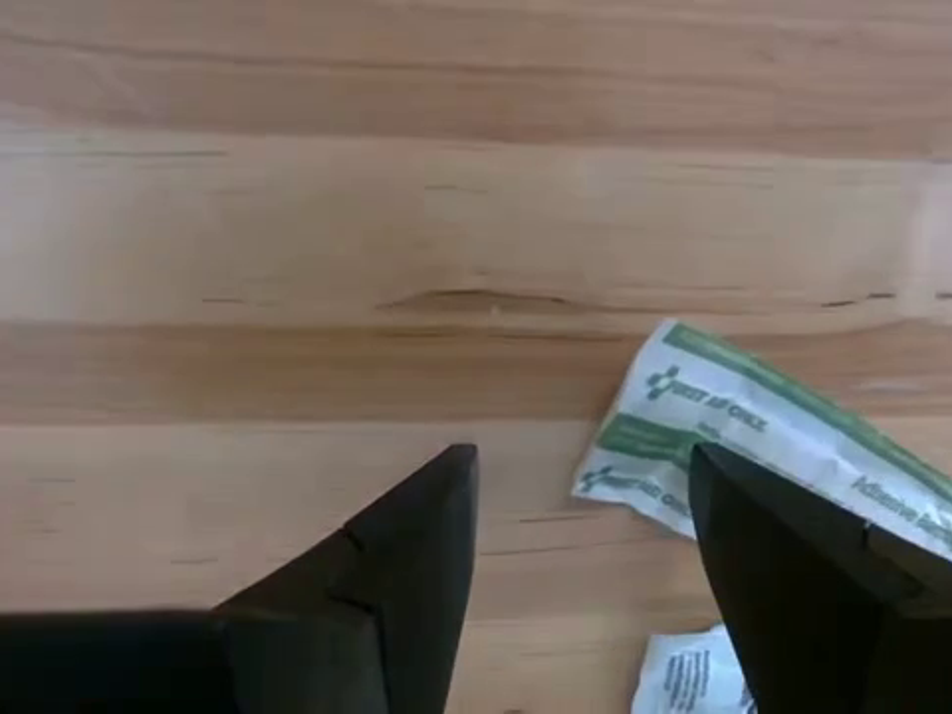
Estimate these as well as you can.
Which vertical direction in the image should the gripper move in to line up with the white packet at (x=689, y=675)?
down
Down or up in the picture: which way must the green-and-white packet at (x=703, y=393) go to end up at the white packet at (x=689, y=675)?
down
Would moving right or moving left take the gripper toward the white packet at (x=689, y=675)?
right
